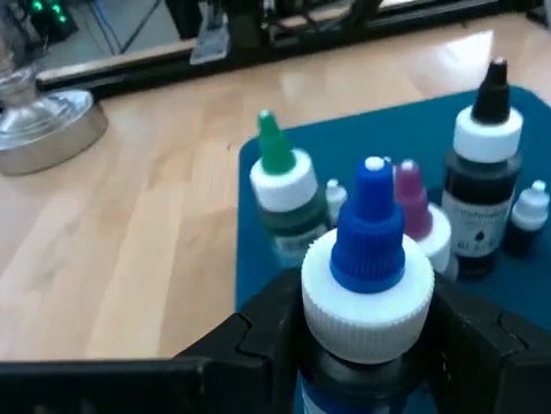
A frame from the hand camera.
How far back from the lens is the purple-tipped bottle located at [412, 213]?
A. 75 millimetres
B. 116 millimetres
B
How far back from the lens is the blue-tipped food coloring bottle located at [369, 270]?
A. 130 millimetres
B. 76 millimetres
B
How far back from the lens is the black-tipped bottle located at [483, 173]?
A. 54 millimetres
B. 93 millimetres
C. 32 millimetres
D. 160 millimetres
D
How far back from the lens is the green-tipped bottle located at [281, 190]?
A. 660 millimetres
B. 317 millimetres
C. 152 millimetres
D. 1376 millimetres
C
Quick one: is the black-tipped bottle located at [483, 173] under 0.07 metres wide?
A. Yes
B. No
A
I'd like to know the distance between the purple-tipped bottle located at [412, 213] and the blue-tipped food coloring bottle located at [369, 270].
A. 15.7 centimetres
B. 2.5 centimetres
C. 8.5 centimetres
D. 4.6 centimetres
D
